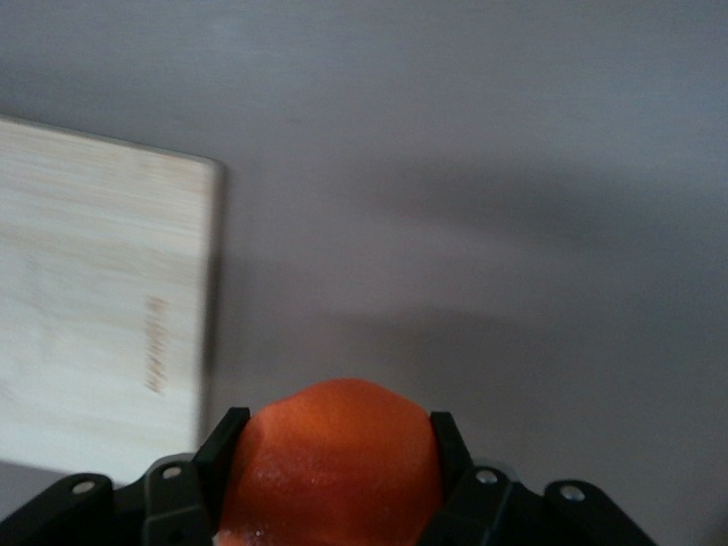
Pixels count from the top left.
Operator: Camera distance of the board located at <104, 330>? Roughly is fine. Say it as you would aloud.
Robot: Twenty-seven centimetres.
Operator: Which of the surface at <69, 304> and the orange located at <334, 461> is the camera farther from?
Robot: The surface at <69, 304>.
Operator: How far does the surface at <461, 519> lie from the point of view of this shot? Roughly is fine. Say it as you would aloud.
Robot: Nine centimetres.
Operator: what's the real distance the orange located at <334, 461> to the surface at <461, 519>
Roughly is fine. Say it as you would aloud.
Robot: Four centimetres.
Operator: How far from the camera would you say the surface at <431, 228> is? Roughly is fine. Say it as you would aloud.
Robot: Twenty-five centimetres.
